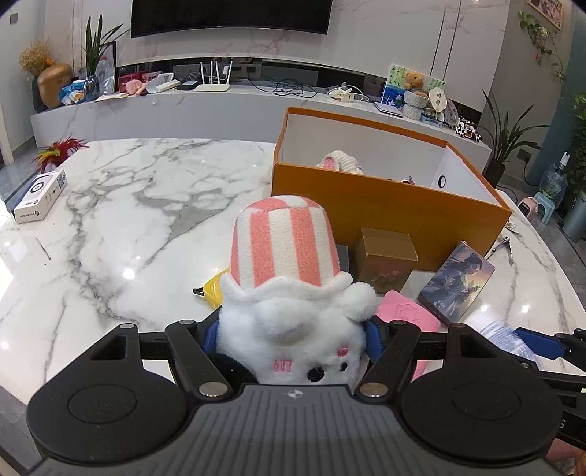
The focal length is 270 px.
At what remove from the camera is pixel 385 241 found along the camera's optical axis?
0.271 m

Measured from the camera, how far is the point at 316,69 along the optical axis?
4.683 ft

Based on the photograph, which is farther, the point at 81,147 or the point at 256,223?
the point at 81,147

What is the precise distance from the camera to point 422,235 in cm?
28.7

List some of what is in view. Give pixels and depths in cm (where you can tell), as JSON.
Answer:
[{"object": "white plush toy", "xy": [289, 293], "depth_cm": 10.4}, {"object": "marble table", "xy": [128, 227], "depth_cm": 32.1}, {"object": "white carton", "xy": [40, 198]}]

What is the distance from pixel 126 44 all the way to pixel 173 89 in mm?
591

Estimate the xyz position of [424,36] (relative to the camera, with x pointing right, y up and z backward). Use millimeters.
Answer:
(794, 1265, -1152)

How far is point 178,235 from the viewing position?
12.69 inches

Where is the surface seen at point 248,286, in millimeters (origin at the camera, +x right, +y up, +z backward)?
(-18, -17, -109)

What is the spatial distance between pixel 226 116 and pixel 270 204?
1.470 m

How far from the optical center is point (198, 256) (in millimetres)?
302

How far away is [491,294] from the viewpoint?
0.311m

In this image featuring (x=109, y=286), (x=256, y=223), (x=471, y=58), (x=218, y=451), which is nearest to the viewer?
(x=218, y=451)

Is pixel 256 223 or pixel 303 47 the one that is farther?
pixel 303 47

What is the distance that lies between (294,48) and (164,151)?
128.4cm

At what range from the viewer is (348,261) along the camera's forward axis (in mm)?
279

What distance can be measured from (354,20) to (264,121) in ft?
2.737

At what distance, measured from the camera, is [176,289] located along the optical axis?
26.5 centimetres
